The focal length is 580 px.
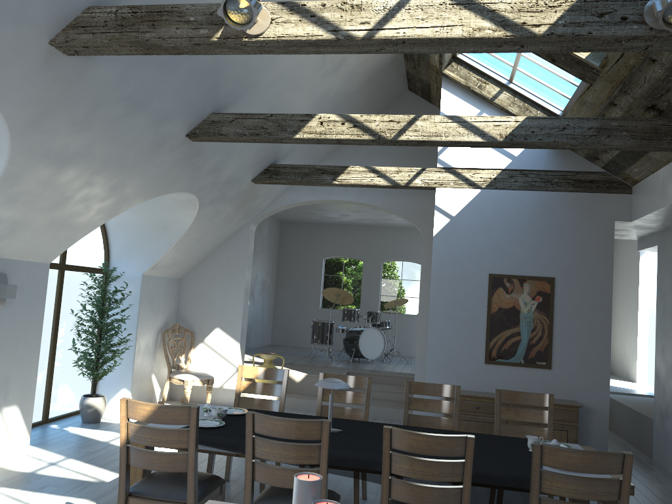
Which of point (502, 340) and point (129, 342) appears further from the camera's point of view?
point (129, 342)

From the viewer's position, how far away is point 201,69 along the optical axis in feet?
15.9

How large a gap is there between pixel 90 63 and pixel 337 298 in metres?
7.62

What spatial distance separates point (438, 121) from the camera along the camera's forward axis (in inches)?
202

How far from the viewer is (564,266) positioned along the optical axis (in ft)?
22.0

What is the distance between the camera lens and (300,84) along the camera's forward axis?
6215mm

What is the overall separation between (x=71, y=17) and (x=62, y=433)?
4.59 meters

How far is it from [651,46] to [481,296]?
406 centimetres

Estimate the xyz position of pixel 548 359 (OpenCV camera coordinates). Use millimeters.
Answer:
(2422, 1220, 6618)

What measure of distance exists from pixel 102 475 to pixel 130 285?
315 centimetres

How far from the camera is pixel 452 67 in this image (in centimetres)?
704

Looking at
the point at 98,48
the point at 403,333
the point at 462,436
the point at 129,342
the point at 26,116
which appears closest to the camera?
the point at 462,436

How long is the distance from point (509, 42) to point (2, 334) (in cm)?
487

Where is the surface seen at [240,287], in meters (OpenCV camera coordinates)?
(-1.42, 0.53, 8.67)

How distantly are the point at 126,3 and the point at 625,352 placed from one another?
11175 mm

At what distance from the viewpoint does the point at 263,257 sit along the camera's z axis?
12869 millimetres

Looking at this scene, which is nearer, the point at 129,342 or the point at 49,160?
the point at 49,160

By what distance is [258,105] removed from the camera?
236 inches

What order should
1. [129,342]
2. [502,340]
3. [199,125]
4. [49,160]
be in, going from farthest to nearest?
[129,342] > [502,340] > [199,125] > [49,160]

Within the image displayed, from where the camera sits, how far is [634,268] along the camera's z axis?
11.3 meters

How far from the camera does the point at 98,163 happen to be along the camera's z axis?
4992 millimetres

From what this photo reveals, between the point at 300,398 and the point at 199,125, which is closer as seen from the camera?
the point at 199,125

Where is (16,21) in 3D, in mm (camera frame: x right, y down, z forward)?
(-1831, -1317, 3331)
